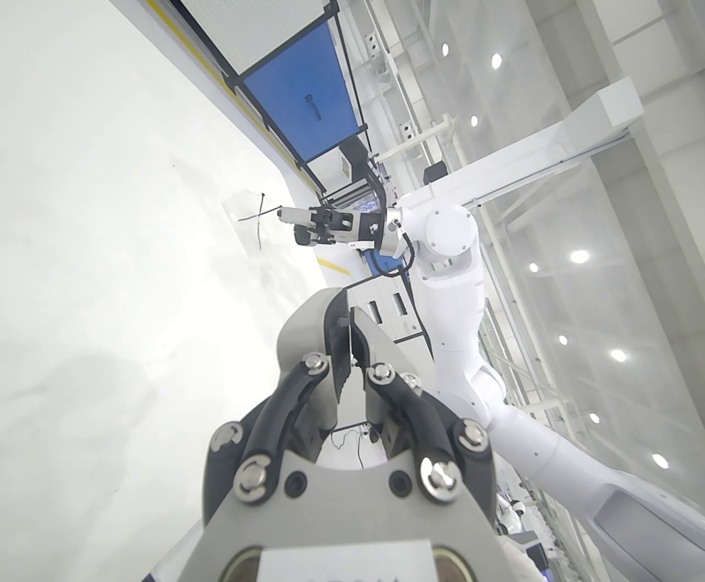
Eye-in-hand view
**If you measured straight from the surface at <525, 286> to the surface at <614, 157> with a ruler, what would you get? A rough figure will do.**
2.0 m.

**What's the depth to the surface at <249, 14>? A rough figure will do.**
1.4 m.

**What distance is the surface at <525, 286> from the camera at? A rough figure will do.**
4.1 m.

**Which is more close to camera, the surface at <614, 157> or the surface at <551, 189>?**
The surface at <614, 157>.

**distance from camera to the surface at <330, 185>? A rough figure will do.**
3.1 m.

